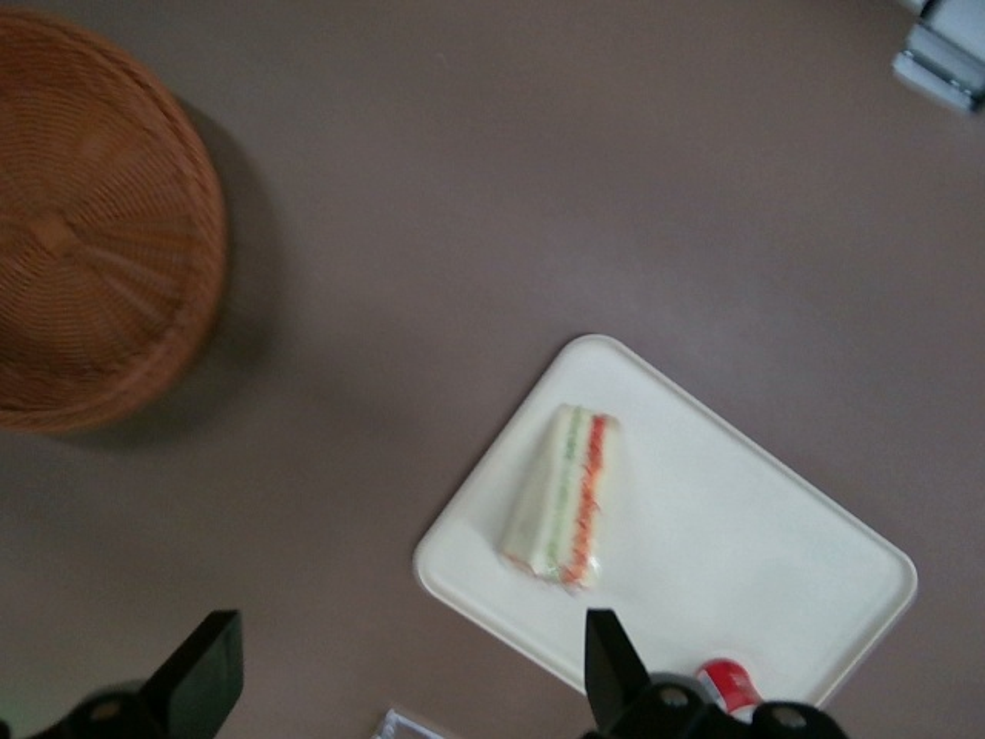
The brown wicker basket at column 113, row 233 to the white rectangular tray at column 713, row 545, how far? 0.547 m
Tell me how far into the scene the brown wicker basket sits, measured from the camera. 0.456 m
